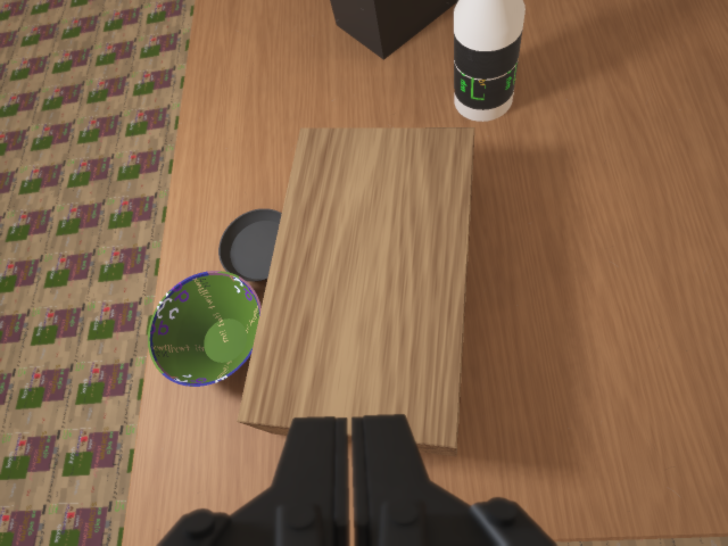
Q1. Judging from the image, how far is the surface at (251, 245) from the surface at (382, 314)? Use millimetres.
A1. 167

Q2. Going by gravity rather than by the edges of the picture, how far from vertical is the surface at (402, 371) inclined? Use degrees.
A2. 90

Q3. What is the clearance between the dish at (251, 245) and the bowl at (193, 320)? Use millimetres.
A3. 18

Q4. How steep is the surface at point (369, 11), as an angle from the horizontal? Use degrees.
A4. 90

